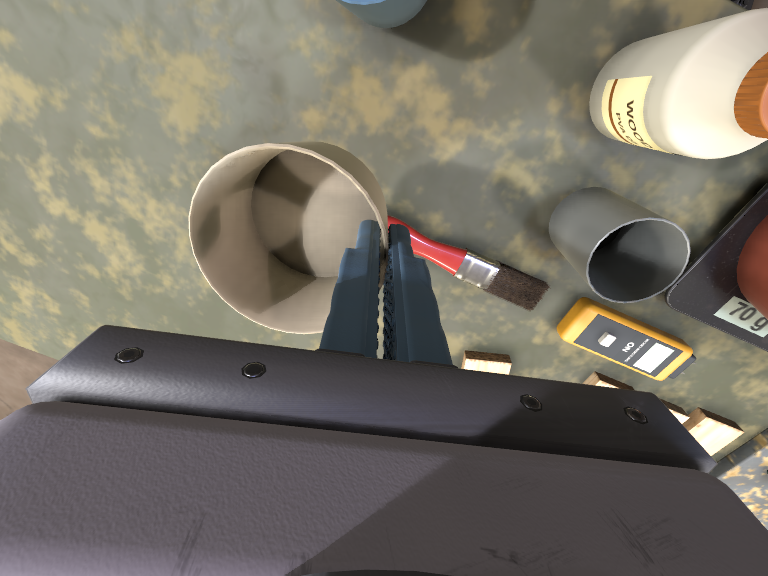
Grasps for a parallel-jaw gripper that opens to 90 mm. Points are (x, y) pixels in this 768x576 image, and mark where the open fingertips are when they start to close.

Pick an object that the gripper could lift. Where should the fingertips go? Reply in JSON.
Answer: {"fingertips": [[572, 286], [669, 201]]}

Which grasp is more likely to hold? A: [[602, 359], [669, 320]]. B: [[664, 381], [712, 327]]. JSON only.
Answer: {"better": "A", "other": "slips"}

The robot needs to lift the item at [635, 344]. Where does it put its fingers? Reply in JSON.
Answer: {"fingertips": [[601, 359], [647, 311]]}

